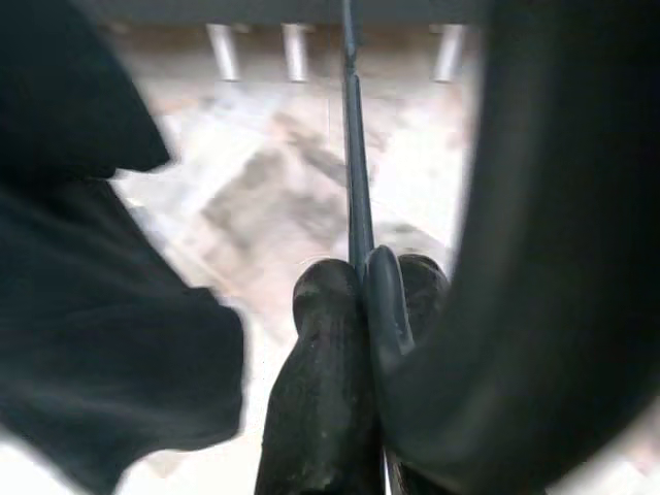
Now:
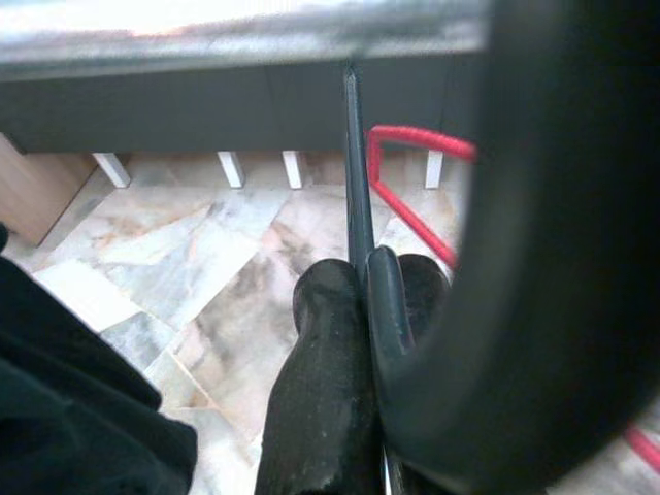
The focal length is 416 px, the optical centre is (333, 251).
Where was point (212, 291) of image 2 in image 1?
[219, 183]
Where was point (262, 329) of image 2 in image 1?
[278, 218]
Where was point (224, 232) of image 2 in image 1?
[223, 126]
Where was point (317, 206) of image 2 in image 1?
[323, 99]
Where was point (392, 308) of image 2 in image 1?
moved
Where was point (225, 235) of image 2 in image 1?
[225, 128]
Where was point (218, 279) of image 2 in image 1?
[223, 172]
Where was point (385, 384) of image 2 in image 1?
on the gripper
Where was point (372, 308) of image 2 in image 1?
on the gripper
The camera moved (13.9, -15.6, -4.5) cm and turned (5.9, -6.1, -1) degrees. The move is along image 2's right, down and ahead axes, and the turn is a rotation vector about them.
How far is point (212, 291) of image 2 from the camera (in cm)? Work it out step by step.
Match in image 1: (219, 183)
Lens distortion: small
With the camera's turn undone = (219, 183) rotated by (-5.9, 6.1, 1) degrees = (267, 226)
Shift in y = 226 - 291 = -65 px
Pixels from centre = 226 - 251 = -25 px
Depth = (focal length * move down - pixels from centre * move ahead) / shift = (416 * (-15.6) - (-25) * (-4.5)) / (-65) = (-6489.6 - 112.5) / (-65) = -6602.1 / (-65) = 101.6 cm
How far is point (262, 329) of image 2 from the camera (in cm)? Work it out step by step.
Match in image 1: (278, 218)
Lens distortion: small
With the camera's turn undone = (278, 218) rotated by (-5.9, 6.1, 1) degrees = (323, 260)
Shift in y = 260 - 329 = -69 px
Pixels from centre = 260 - 251 = 9 px
Depth = (focal length * move down - pixels from centre * move ahead) / shift = (416 * (-15.6) - 9 * (-4.5)) / (-69) = (-6489.6 - (-40.5)) / (-69) = -6449.1 / (-69) = 93.5 cm
